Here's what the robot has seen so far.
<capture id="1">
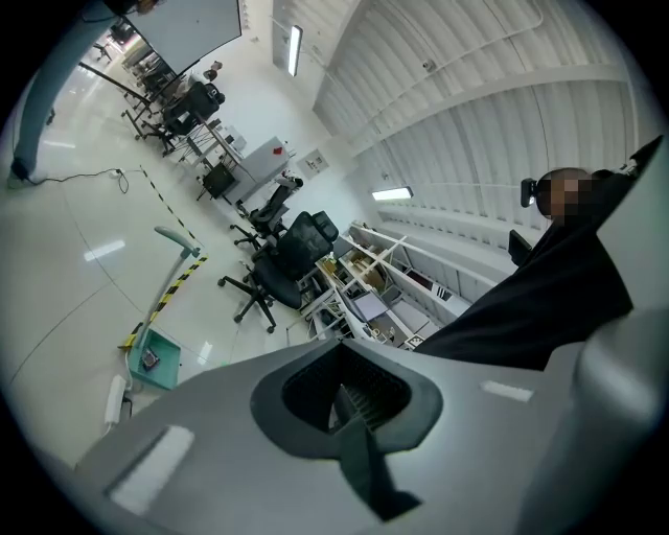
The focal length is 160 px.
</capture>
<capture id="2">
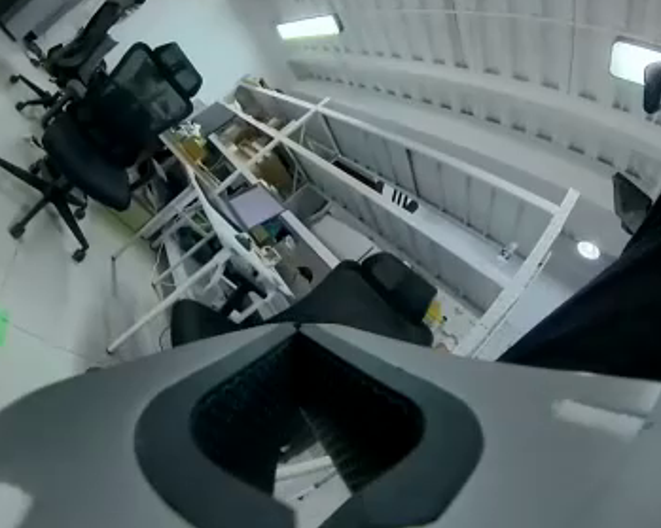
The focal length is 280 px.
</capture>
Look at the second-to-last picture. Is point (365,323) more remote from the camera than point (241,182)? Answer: Nope
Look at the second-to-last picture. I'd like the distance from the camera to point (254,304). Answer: 1.50 m
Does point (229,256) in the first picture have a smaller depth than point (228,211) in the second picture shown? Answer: Nope
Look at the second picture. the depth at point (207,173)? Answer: 2.19 m
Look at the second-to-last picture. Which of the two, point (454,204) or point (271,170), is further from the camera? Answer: Point (271,170)
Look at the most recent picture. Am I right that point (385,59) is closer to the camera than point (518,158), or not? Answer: Nope
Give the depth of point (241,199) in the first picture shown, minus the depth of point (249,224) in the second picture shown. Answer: 1.55 m
